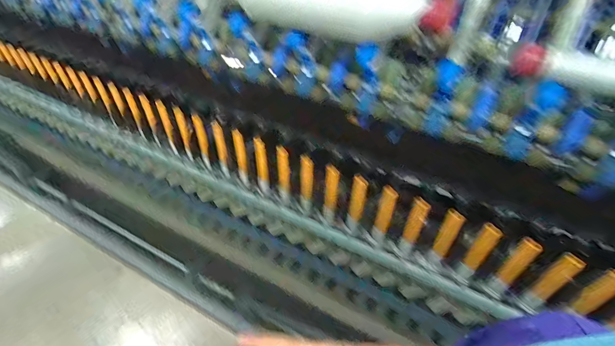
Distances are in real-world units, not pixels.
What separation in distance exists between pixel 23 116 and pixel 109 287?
0.832 m

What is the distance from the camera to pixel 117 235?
158.9 cm

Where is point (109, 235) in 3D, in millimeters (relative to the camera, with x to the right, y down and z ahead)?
(-969, 306, 1592)

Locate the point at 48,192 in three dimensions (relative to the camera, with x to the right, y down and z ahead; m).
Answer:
(-1.405, 0.108, 1.760)

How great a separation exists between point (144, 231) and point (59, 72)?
0.806 metres

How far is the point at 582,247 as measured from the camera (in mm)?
579

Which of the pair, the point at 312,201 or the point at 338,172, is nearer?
the point at 338,172

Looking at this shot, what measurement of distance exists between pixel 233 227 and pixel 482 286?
72.5 cm

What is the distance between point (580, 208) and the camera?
56.2cm

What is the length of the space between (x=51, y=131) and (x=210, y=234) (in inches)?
32.10

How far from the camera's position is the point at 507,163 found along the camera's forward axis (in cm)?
58.7

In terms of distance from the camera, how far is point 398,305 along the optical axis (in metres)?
0.864

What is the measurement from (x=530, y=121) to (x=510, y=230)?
8.72 inches

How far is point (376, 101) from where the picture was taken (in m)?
0.652

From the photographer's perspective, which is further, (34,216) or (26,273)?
(34,216)

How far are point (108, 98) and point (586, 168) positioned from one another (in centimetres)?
122.8

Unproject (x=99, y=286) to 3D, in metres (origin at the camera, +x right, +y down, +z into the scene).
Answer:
(-0.953, 0.521, 1.486)

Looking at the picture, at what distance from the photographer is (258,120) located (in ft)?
2.787

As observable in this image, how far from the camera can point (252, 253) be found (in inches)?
43.78

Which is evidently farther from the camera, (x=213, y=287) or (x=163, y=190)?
(x=213, y=287)

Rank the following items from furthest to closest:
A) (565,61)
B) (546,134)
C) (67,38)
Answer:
(67,38), (546,134), (565,61)

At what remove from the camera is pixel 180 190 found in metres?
1.098

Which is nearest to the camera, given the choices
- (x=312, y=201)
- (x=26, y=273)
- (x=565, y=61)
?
(x=565, y=61)
